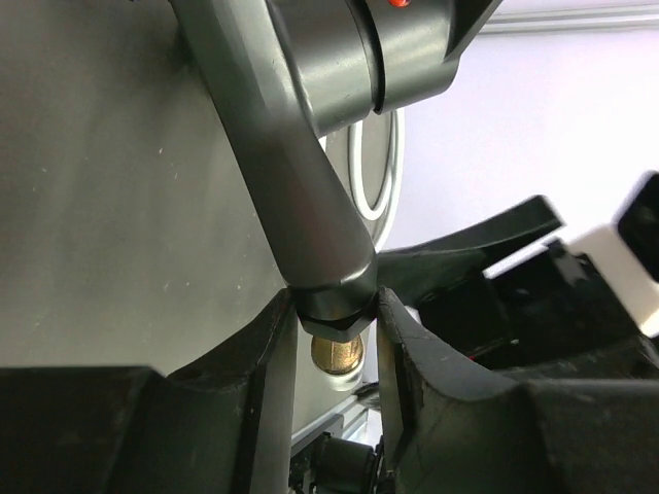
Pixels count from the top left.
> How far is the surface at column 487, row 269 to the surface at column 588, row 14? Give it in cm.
76.4 cm or so.
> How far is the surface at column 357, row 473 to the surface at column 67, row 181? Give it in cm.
38.9 cm or so.
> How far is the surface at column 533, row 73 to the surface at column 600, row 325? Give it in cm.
72.1 cm or so.
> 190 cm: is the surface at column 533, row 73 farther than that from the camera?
No.
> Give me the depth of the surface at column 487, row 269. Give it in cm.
About 23.4 cm.
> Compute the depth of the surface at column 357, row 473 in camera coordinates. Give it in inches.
It's roughly 16.2 in from the lens.
